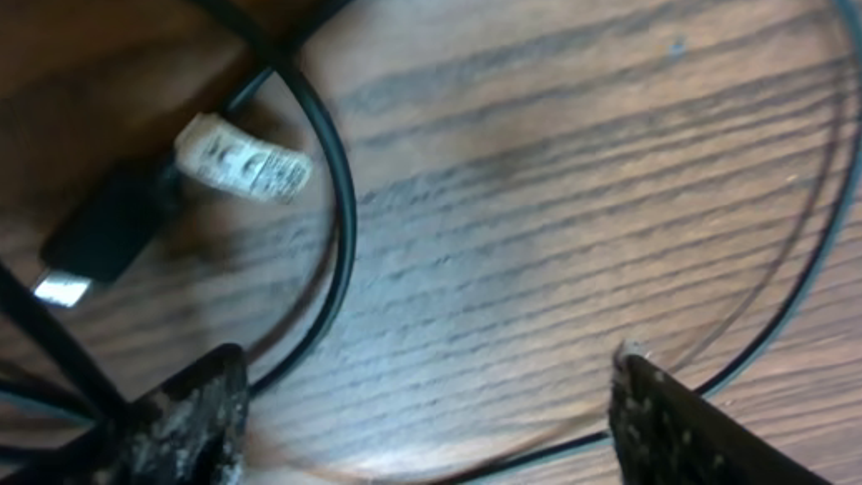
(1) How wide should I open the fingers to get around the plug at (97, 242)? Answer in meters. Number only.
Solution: 0.012
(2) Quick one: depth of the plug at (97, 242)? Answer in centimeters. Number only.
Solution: 9.2
